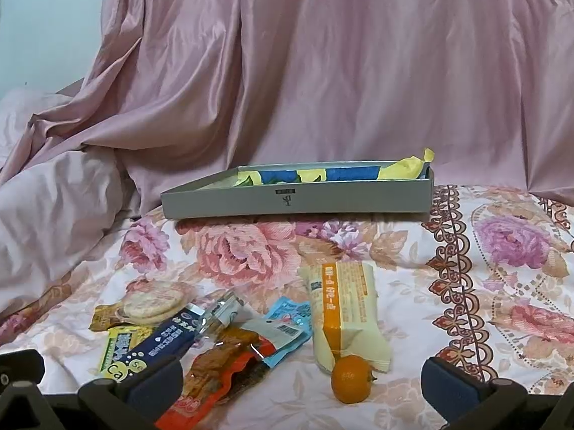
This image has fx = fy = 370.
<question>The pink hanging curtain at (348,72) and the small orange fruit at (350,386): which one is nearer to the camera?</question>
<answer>The small orange fruit is nearer.</answer>
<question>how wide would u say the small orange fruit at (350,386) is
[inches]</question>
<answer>Best guess: 1.3in.</answer>
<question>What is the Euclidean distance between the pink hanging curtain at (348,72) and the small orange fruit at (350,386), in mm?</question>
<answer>Estimated: 602mm.</answer>
